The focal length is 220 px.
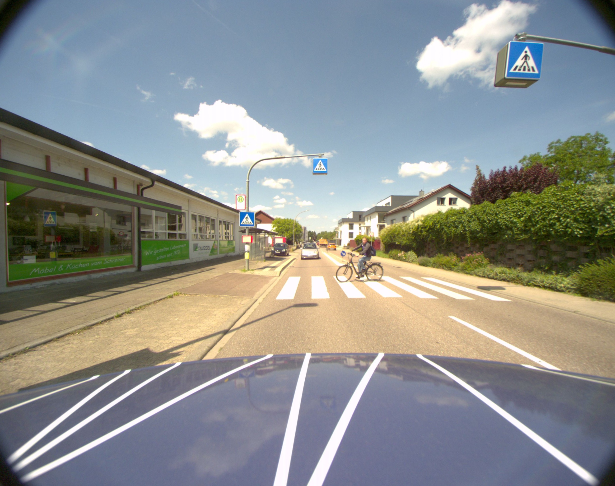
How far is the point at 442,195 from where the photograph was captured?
109ft

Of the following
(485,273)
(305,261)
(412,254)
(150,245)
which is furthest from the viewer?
(305,261)

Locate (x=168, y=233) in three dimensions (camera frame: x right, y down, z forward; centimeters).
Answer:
(-810, -68, 1245)

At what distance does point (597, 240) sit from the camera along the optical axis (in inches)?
260

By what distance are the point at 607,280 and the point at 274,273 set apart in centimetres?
1089

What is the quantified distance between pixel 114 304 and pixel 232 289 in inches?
119

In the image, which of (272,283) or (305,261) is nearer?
(272,283)

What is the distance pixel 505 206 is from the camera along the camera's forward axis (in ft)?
31.4

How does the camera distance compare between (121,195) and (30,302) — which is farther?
(121,195)

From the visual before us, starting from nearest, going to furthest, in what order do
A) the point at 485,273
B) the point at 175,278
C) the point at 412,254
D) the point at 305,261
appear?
1. the point at 175,278
2. the point at 485,273
3. the point at 412,254
4. the point at 305,261

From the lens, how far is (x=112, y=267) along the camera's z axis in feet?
29.2

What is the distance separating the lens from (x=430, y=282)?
9377 mm

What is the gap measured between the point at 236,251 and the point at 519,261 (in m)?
22.3

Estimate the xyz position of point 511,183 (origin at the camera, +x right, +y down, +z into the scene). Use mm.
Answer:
(11942, -3628, 12716)

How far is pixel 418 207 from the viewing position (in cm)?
3346

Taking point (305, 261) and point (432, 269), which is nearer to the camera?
point (432, 269)

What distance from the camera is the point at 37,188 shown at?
4770 millimetres

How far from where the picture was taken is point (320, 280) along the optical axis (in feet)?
31.2

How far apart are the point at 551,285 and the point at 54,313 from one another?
13.5m

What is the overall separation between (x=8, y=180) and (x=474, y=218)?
16251 millimetres

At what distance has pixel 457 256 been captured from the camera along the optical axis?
13.3m

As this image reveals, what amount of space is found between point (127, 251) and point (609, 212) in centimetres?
1723

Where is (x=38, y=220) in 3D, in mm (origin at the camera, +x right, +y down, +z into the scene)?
(-14451, -1355, 11547)
